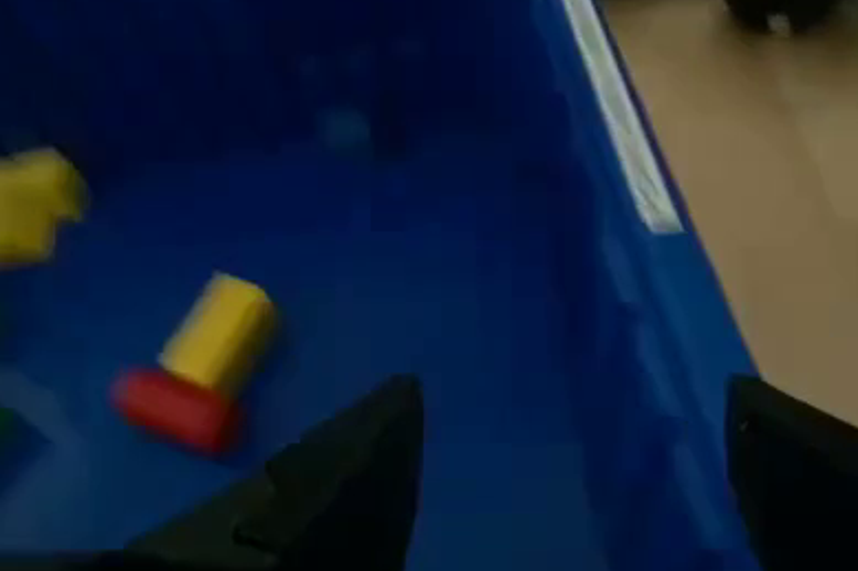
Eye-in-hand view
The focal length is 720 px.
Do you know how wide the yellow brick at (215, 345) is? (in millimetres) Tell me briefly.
43 mm
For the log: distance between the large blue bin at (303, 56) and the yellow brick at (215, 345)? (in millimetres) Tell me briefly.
Estimated: 173 mm.
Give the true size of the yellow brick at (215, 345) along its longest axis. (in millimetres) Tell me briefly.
Somewhere around 63 mm.
